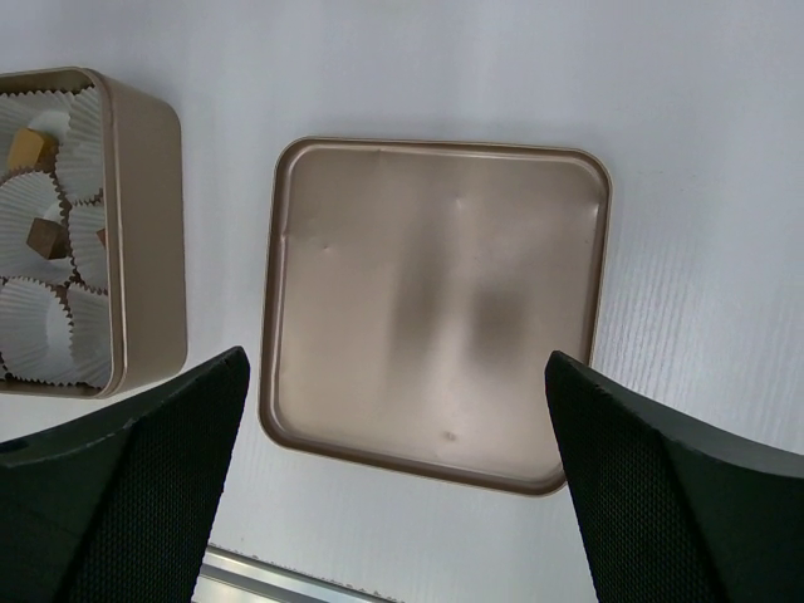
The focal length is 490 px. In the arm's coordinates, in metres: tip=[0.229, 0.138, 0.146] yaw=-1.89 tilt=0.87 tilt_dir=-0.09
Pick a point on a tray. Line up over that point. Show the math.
Tray: pixel (434, 266)
Spot straight below the gripper: (459, 325)
Offset right in the image ~ -0.015 m
Offset up in the image ~ 0.033 m
Image right, in the arm's axes = (cos(yaw), sin(yaw)) = (cos(-1.89), sin(-1.89)) = (-0.314, -0.949)
Image up, in the arm's axes = (-sin(yaw), cos(yaw)) = (0.949, -0.314)
Move = offset right * image right + offset up * image up = -0.015 * (-0.314, -0.949) + 0.033 * (0.949, -0.314) = (0.036, 0.004) m
Target = tip + move = (0.229, 0.138) + (0.036, 0.004) = (0.265, 0.142) m
Distance to move = sqrt(0.036**2 + 0.004**2) = 0.036 m
Already lined up (within 0.02 m)? 0.036 >= 0.02, so no
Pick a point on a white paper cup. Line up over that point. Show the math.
White paper cup: pixel (34, 317)
Spot straight below the gripper: (459, 325)
Offset right in the image ~ -0.288 m
Offset up in the image ~ -0.001 m
Image right, in the arm's axes = (cos(yaw), sin(yaw)) = (cos(-1.89), sin(-1.89)) = (-0.314, -0.949)
Image up, in the arm's axes = (-sin(yaw), cos(yaw)) = (0.949, -0.314)
Move = offset right * image right + offset up * image up = -0.288 * (-0.314, -0.949) + (-0.001) * (0.949, -0.314) = (0.089, 0.274) m
Target = tip + move = (0.229, 0.138) + (0.089, 0.274) = (0.318, 0.412) m
Distance to move = sqrt(0.089**2 + 0.274**2) = 0.288 m
Already lined up (within 0.02 m)? 0.288 >= 0.02, so no
